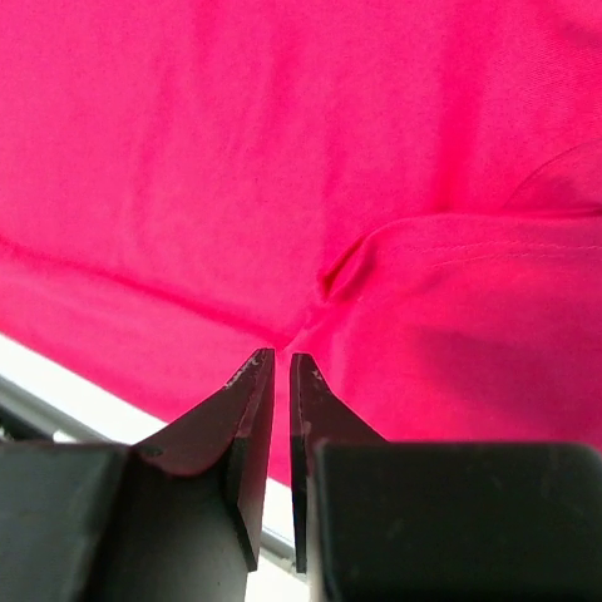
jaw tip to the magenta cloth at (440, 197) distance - 94 mm
